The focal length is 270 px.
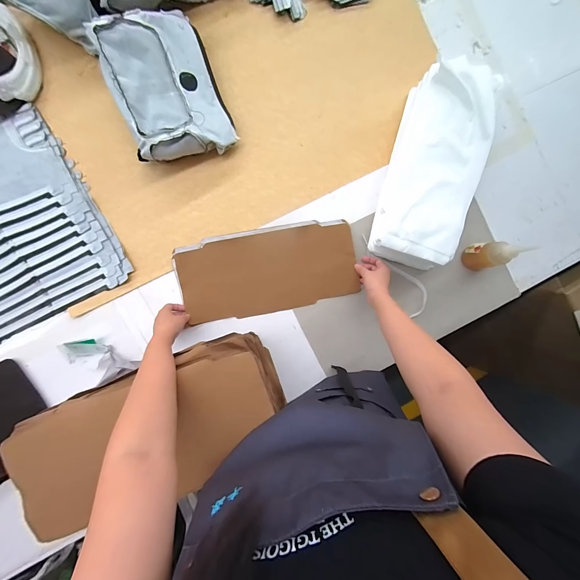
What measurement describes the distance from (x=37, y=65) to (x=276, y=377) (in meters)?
0.875

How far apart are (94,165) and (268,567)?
2.567 ft

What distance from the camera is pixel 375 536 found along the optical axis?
20.0 cm

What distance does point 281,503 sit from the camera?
233mm

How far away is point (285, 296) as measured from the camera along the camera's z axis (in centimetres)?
67.1

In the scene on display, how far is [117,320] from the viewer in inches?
25.00

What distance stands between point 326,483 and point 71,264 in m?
0.679

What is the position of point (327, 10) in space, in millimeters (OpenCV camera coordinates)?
(90, -668, 647)

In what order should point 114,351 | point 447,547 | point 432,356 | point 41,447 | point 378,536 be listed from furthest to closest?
point 114,351 > point 41,447 > point 432,356 > point 378,536 > point 447,547

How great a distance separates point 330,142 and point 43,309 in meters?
0.767

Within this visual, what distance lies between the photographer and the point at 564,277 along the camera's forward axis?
2.530 feet

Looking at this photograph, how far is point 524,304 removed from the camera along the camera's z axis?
0.845 metres

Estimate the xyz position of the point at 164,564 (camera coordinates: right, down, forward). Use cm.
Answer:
(-11.2, 24.5, 24.2)

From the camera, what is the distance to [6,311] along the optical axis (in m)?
0.604

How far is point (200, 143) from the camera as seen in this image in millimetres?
583

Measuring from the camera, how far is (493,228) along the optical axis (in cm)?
72.5

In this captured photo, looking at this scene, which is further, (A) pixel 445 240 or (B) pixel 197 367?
(A) pixel 445 240

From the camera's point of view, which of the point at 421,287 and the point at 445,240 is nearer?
the point at 445,240

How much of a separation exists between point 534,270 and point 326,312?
1.747 feet

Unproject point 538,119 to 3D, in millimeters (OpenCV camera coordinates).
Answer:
(678, -466, 739)

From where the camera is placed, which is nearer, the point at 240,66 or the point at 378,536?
the point at 378,536

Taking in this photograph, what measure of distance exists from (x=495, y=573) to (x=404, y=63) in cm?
88.2

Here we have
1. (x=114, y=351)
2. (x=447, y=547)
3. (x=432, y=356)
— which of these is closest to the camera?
(x=447, y=547)
